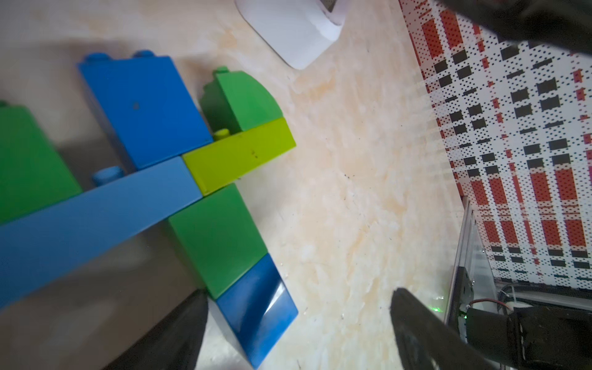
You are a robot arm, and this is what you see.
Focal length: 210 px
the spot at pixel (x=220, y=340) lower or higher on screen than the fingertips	lower
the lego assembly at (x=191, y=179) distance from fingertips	7 cm
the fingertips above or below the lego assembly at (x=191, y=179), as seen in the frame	below
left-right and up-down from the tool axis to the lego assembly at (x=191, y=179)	5 cm left, 5 cm up
